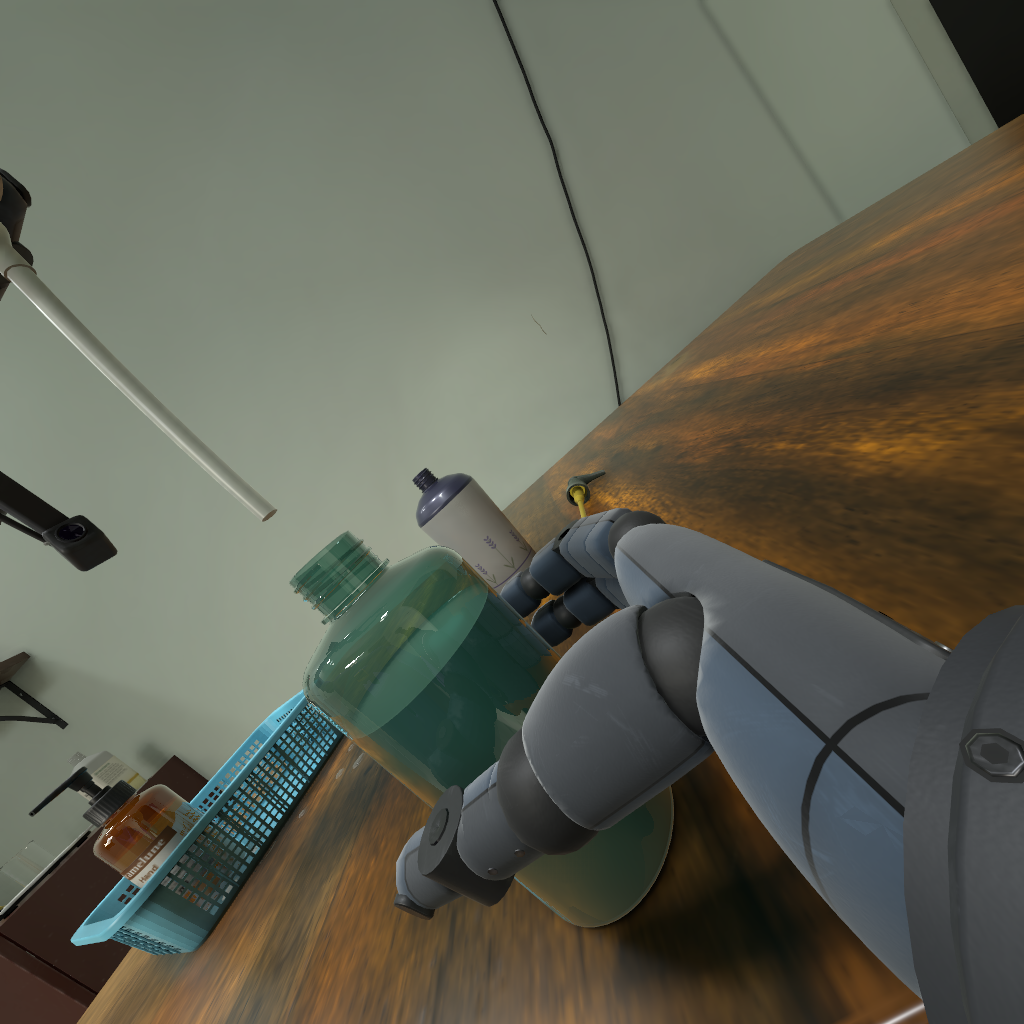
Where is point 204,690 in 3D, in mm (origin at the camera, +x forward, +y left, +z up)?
(1086, 836, -485)

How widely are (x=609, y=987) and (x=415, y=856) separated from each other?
0.074 meters

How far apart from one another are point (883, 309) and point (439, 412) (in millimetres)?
763

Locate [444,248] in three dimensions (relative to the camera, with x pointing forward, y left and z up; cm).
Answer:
(84.3, 14.2, 55.6)

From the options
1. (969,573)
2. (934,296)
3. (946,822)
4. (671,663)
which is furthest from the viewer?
(934,296)

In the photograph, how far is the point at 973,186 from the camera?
1.220 ft

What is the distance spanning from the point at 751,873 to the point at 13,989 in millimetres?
1433

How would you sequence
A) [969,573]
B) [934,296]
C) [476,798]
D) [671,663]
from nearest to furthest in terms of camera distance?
[671,663] < [476,798] < [969,573] < [934,296]

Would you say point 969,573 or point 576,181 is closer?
point 969,573

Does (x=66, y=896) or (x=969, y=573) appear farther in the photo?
(x=66, y=896)

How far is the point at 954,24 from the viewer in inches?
20.45

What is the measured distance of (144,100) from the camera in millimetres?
787

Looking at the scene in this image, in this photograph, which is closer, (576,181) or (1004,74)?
(1004,74)

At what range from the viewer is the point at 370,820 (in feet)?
0.908

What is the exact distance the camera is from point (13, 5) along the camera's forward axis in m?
0.754

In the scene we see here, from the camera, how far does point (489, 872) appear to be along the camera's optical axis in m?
0.082

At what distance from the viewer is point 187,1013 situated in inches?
10.09

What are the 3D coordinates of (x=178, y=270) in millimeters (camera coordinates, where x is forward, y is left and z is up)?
(855, 714, 517)

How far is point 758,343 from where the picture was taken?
481 mm

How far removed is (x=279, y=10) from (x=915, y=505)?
1267mm

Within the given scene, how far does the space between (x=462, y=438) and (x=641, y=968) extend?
886mm

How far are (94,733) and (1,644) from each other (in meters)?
0.331

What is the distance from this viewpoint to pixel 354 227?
0.835m
